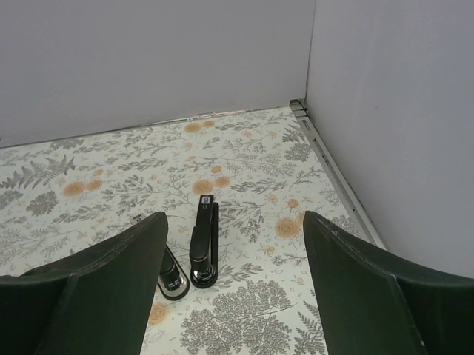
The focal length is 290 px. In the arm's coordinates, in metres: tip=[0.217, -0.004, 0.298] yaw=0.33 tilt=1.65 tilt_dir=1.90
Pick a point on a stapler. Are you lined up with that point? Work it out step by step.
Stapler: pixel (204, 238)
Where the gripper would land if it went straight down: below the image
Offset right in the image ≈ -0.060 m
Offset up in the image ≈ 0.144 m
Image right, in the arm's axes = (cos(yaw), sin(yaw)) = (cos(0.33), sin(0.33)) = (0.946, 0.324)
Image up, in the arm's axes = (-sin(yaw), cos(yaw)) = (-0.324, 0.946)
Move = offset right × image right + offset up × image up = -0.060 × (0.946, 0.324) + 0.144 × (-0.324, 0.946) = (-0.103, 0.117) m
New position = tip + move = (0.217, -0.004) + (-0.103, 0.117) = (0.114, 0.113) m
Length of the move = √((-0.103)² + 0.117²) = 0.156 m
Lined up (within 0.02 m)? 0.156 ≥ 0.02, so no
